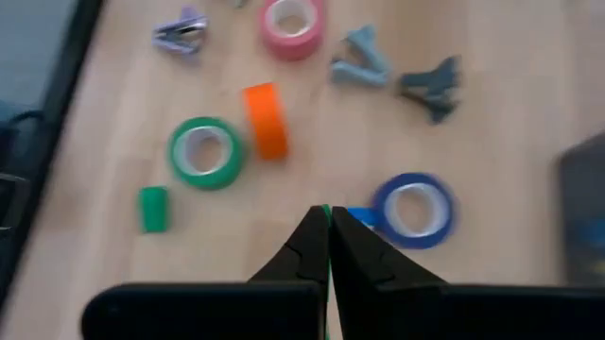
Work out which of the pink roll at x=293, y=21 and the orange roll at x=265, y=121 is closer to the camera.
The orange roll sits closer.
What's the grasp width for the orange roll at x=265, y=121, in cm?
Probably around 2.6 cm.
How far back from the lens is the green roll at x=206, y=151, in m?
About 0.277 m from the camera.
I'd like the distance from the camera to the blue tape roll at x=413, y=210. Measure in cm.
The camera is 26.2 cm from the blue tape roll at x=413, y=210.
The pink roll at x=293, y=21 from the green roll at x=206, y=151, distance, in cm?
Around 14.7 cm.
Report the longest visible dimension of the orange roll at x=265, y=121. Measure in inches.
Estimated 2.3 in.
